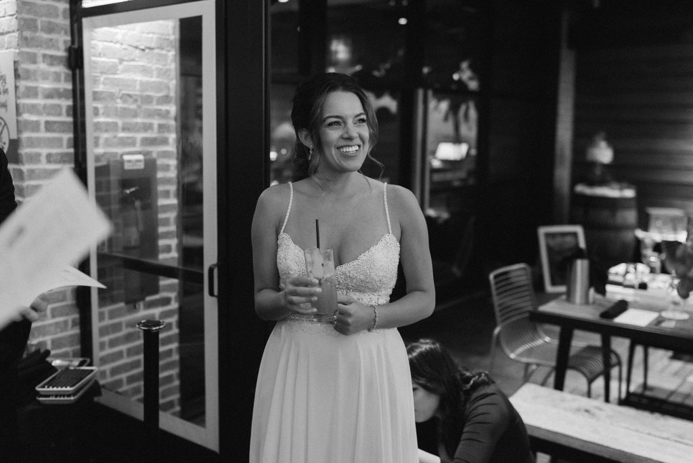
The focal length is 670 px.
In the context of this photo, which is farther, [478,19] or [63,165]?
[478,19]

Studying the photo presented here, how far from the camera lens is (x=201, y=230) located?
271 cm

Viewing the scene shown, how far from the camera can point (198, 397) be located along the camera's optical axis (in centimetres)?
284

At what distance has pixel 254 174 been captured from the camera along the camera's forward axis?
2.46 meters

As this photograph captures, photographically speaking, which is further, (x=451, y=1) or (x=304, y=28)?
(x=451, y=1)

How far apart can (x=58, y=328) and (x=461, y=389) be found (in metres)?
2.01

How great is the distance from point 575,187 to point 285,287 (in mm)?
6005

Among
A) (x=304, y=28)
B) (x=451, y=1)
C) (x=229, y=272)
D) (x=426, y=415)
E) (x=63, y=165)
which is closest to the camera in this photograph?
(x=426, y=415)

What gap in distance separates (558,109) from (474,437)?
6253 mm

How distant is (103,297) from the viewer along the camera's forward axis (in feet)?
10.3

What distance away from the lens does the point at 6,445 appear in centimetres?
195

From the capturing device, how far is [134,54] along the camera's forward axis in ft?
9.33

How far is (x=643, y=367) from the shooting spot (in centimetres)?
467

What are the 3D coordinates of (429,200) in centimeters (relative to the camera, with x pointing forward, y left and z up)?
(596, -74, 28)

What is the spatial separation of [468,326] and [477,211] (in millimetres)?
1600

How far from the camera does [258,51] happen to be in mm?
2381

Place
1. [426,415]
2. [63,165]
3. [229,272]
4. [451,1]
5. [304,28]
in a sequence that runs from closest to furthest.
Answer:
[426,415] → [229,272] → [63,165] → [304,28] → [451,1]

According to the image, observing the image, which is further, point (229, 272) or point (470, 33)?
point (470, 33)

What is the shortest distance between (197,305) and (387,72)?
322 cm

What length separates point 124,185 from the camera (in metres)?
2.99

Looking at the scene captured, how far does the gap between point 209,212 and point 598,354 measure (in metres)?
2.30

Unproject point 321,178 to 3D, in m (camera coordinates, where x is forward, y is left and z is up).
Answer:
(1.91, 0.07, 0.15)

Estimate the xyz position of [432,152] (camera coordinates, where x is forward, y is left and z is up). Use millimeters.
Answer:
(6008, -766, 703)
